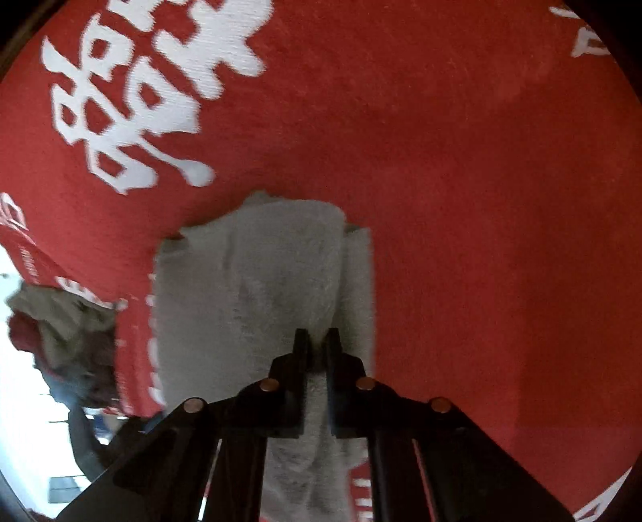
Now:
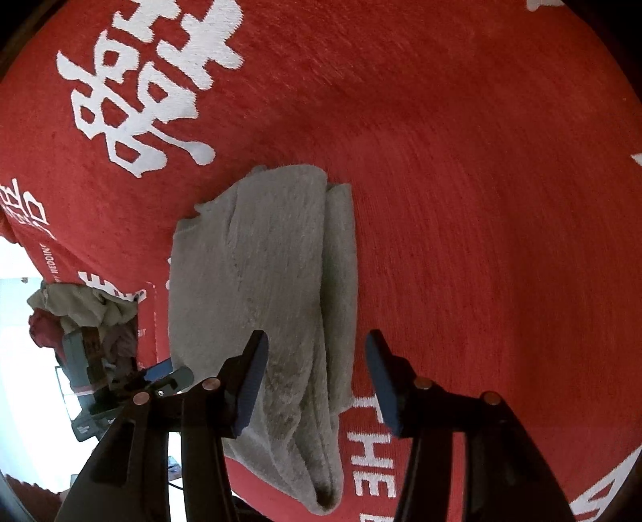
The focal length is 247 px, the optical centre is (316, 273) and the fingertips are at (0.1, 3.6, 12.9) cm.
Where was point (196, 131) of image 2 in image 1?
[195, 148]
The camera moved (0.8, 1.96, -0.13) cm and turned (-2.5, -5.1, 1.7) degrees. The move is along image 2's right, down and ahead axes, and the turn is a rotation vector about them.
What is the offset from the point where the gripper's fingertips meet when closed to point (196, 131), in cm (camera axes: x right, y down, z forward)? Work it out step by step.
In image 1: (195, 148)
Lens distortion: too large to triangulate
Estimated depth ≈ 14.4 cm
Right of the camera ≈ -8.8 cm
Down from the camera ≈ -10.4 cm
From the fingertips = (right, down, depth) − fingertips = (-8.8, -10.4, 14.4) − (0.1, 3.6, 12.9) = (-8.9, -14.0, 1.5) cm
Between the fingers? no
